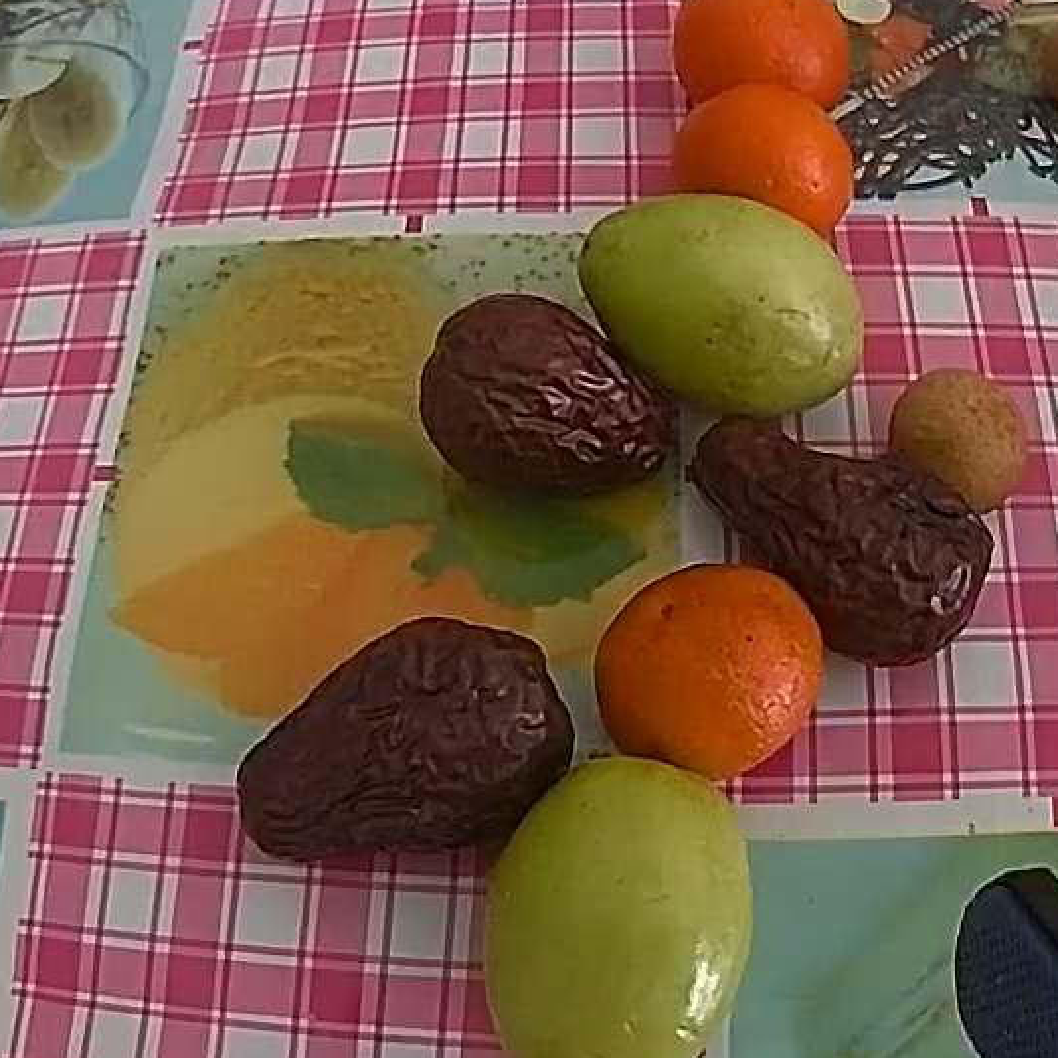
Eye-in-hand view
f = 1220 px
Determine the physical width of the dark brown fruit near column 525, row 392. 4 centimetres
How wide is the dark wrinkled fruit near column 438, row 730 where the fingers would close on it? 3 centimetres
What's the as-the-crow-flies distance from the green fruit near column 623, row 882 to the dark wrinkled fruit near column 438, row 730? 4 centimetres
